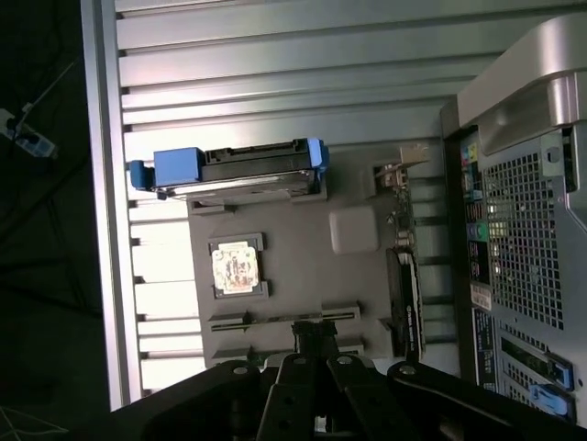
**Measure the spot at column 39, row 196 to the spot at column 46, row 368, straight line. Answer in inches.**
My estimate is 23.3 in.

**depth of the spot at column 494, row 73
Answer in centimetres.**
About 24.0 cm from the camera.

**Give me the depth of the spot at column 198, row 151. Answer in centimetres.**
Depth: 21.4 cm.

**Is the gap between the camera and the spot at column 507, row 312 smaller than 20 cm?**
No.

